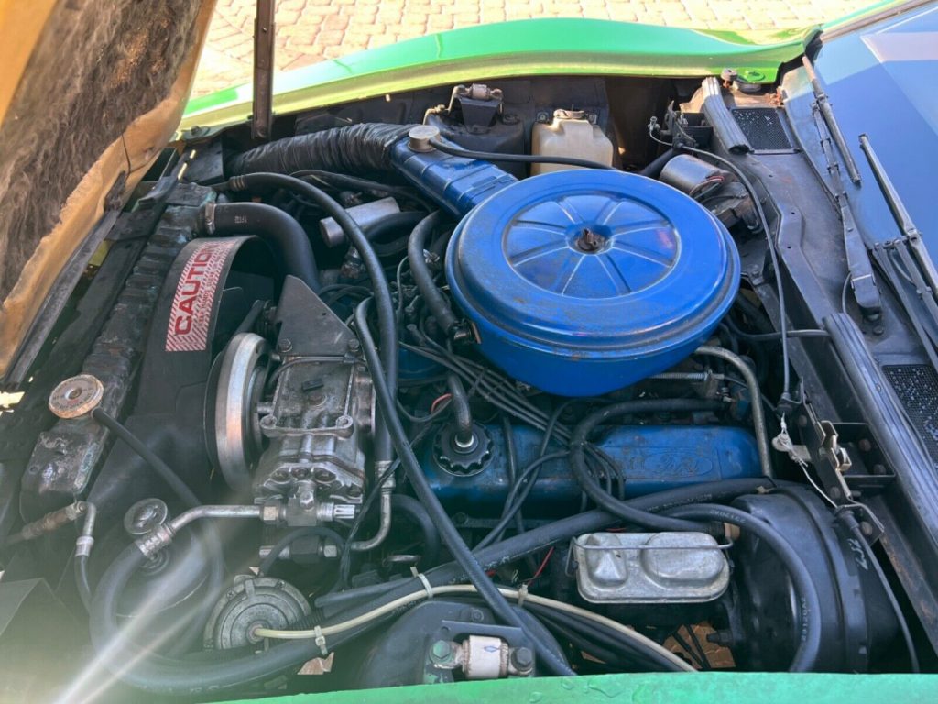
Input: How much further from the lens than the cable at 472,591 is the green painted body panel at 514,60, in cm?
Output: Approx. 60.0 cm.
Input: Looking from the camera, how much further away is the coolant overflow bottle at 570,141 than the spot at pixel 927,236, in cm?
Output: Approx. 30.5 cm.
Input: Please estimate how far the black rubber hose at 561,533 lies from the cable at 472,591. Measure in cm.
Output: Approx. 13.2 cm.
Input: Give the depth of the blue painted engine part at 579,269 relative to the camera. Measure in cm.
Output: Approx. 115.4 cm.
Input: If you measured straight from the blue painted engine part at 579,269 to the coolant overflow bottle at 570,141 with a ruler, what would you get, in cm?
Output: Approx. 45.0 cm.
